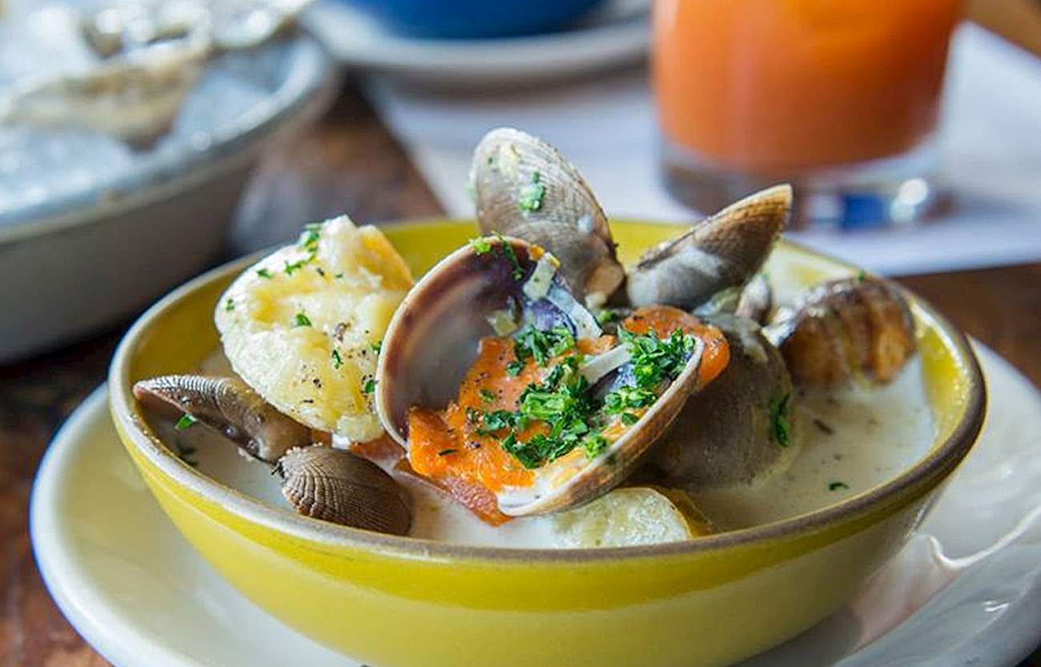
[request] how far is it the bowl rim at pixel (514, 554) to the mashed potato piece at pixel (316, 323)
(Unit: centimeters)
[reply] Approximately 7.3 cm.
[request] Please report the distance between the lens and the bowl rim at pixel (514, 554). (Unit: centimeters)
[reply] Approximately 32.2 cm.
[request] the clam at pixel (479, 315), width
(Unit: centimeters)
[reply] Approximately 4.8 cm.
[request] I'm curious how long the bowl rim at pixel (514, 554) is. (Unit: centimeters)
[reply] Approximately 13.3 cm.
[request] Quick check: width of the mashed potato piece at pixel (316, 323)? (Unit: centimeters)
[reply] Approximately 3.6 cm.
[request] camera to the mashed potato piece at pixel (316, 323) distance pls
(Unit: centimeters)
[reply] Approximately 37.6 cm.
